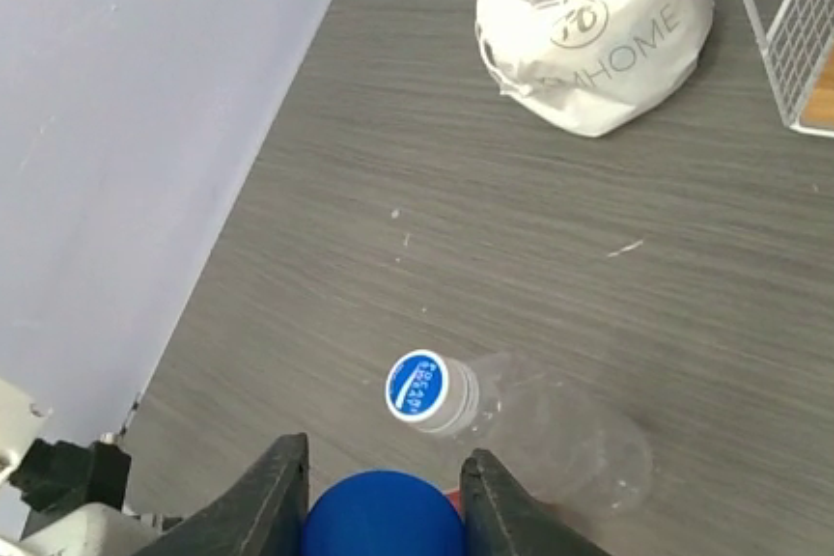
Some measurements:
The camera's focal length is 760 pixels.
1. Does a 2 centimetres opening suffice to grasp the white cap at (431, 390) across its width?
No
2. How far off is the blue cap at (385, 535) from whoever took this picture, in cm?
Approx. 12.8 centimetres
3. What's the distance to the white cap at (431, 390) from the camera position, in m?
Approx. 0.287 metres
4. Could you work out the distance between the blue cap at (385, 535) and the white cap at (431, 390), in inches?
Approx. 6.3 inches
